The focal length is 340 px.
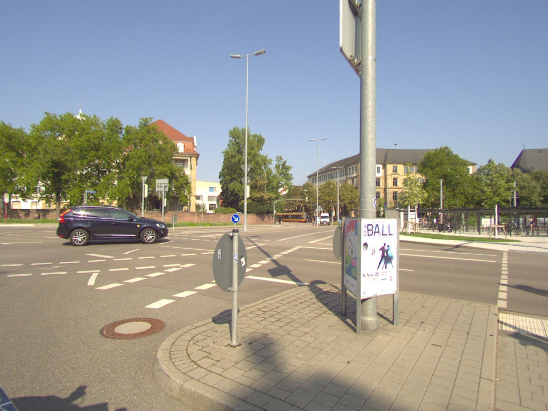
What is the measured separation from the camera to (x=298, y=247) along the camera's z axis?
47.1 feet

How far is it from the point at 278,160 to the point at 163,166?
28769 mm

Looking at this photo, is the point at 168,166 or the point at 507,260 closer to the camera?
the point at 507,260

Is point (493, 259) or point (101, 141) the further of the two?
point (101, 141)

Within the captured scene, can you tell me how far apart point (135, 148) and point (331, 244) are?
61.5m

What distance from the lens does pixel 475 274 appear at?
8400mm

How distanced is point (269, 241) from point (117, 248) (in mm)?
7109

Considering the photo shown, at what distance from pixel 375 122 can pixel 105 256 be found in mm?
10375

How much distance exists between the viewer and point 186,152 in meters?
76.8

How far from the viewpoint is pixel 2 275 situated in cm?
753

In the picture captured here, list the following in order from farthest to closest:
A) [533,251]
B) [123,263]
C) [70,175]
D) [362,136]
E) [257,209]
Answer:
[257,209]
[70,175]
[533,251]
[123,263]
[362,136]

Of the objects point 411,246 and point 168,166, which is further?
point 168,166

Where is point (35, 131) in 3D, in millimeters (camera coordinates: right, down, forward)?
(-39399, -11948, 53655)

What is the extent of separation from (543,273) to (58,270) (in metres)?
11.9

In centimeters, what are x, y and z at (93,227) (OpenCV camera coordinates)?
(-752, 91, 1369)

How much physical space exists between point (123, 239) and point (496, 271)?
13049 millimetres

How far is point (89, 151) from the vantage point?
2181 inches

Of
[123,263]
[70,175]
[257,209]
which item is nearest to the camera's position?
[123,263]

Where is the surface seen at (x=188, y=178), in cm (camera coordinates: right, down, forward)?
(-1717, -523, 6710)

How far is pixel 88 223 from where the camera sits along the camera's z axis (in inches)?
537

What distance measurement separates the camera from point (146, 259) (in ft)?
34.0

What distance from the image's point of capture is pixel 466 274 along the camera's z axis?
27.7 ft

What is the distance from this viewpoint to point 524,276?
8252mm
